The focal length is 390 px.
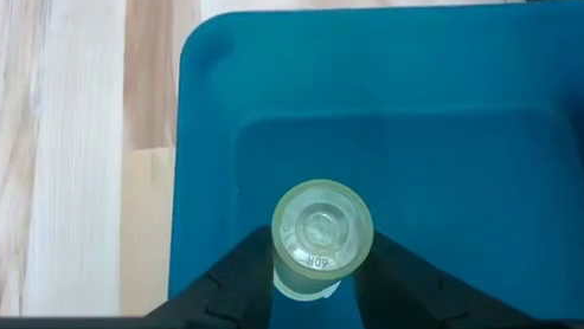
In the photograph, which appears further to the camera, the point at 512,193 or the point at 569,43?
the point at 512,193

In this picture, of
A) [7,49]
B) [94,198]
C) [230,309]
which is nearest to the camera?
[230,309]

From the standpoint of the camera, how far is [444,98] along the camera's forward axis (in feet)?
0.62

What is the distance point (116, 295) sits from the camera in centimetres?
16.7

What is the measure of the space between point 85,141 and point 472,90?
0.624 feet

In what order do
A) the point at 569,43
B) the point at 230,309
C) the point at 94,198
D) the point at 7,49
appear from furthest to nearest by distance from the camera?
the point at 7,49, the point at 94,198, the point at 569,43, the point at 230,309

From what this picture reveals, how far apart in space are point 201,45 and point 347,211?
0.08 meters

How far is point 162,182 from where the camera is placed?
185 millimetres

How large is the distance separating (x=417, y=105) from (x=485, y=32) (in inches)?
1.97

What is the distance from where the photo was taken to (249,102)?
0.18m

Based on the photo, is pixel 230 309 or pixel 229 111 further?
pixel 229 111

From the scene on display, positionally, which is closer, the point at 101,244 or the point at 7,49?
the point at 101,244

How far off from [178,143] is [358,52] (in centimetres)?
8.1

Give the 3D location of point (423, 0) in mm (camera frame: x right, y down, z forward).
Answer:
(74, -92, 222)

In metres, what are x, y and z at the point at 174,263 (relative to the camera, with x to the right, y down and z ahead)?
(-0.034, 0.028, 0.108)

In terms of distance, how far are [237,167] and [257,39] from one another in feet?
0.22

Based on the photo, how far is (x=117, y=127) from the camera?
0.19 m

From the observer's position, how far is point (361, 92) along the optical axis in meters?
0.18

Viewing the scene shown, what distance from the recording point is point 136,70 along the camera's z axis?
20.4 centimetres

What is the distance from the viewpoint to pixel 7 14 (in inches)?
8.45

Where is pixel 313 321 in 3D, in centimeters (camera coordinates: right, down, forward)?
(0.9, 6.8, 16.5)

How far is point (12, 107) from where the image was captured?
19.6cm
